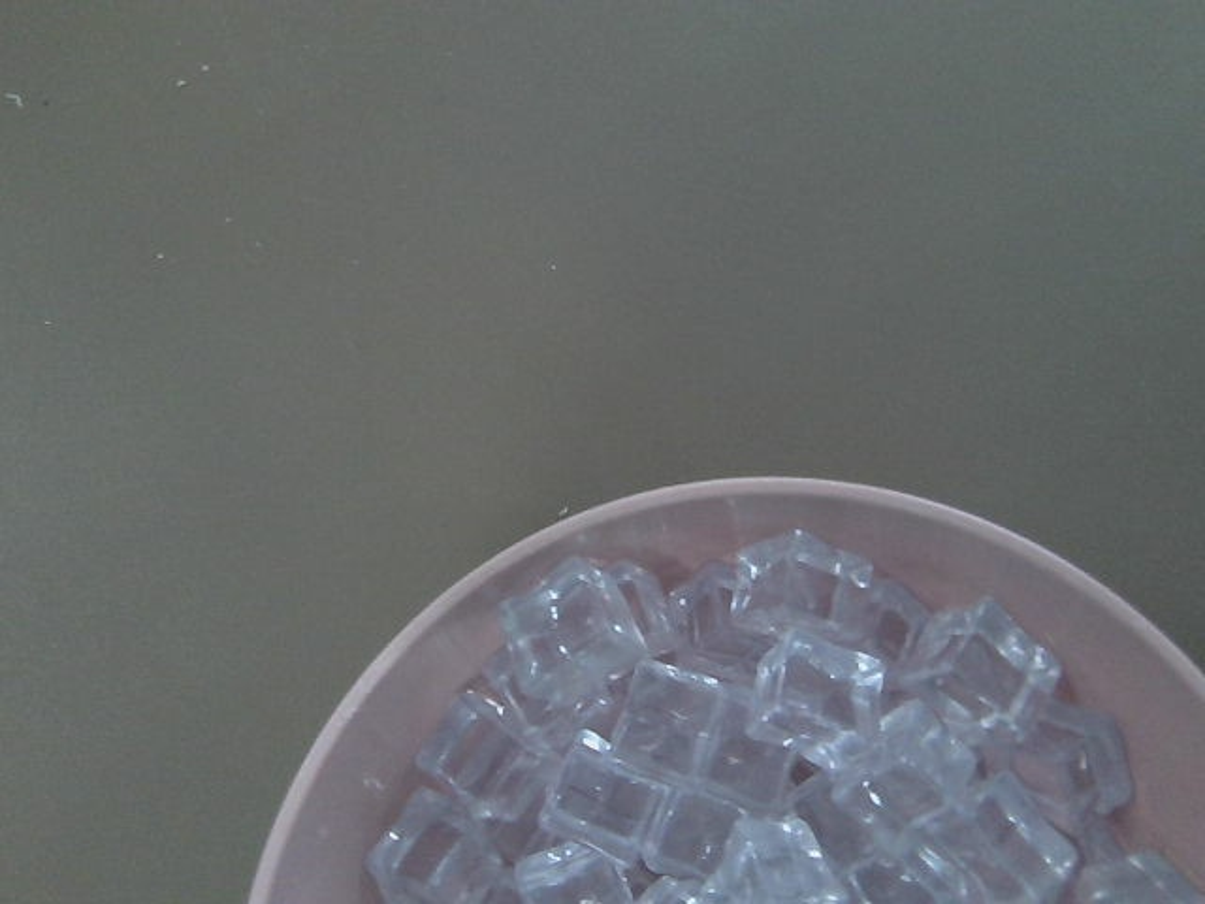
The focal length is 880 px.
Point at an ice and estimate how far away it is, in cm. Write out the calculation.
Pixel: (571, 874)
Opposite edges: (514, 872), (618, 872)
Size in pixels = 618 - 514 = 104 px
Physical size ≈ 2.3 cm
Depth = focal length × physical size / size in pixels = 880 × 2.3 / 104 = 19.5 cm
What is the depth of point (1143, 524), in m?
0.254
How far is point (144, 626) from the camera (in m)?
0.266
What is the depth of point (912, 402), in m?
0.264
